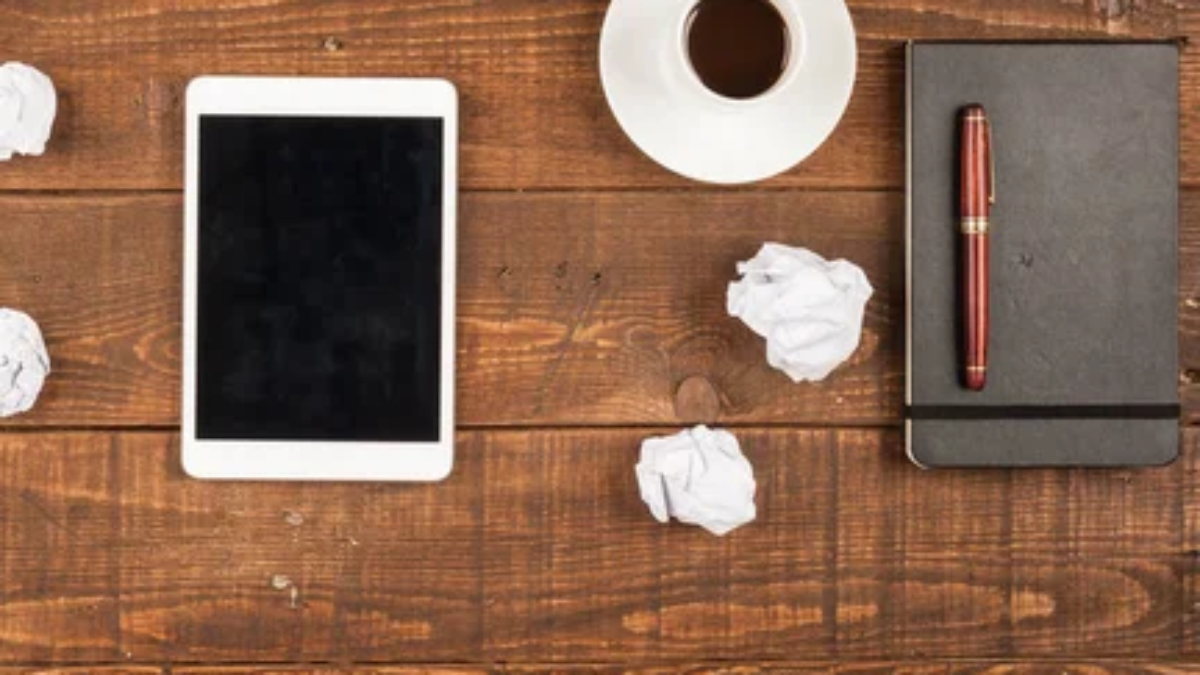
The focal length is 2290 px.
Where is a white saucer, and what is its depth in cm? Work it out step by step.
Location: (679, 87)
Edge pixels: (604, 26), (851, 93)
Apparent span = sqrt((851 - 604)**2 + (93 - 26)**2) = 256 px
Actual span ~ 12.5 cm
Distance = focal length * actual span / apparent span = 2290 * 12.5 / 256 = 111.8 cm
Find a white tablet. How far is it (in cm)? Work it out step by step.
Location: (318, 279)
Edge pixels: (315, 479), (323, 79)
Apparent span = sqrt((323 - 315)**2 + (479 - 79)**2) = 400 px
Actual span ~ 20.0 cm
Distance = focal length * actual span / apparent span = 2290 * 20.0 / 400 = 114.5 cm
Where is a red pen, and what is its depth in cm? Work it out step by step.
Location: (976, 240)
Edge pixels: (976, 106), (976, 390)
Apparent span = 390 - 106 = 284 px
Actual span ~ 14.0 cm
Distance = focal length * actual span / apparent span = 2290 * 14.0 / 284 = 112.9 cm
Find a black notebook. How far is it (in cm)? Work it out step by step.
Location: (1045, 259)
Edge pixels: (1040, 465), (1051, 48)
Apparent span = sqrt((1051 - 1040)**2 + (465 - 48)**2) = 417 px
Actual span ~ 20.9 cm
Distance = focal length * actual span / apparent span = 2290 * 20.9 / 417 = 114.8 cm
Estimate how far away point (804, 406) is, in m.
1.158
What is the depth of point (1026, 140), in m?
1.143
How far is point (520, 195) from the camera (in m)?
1.155
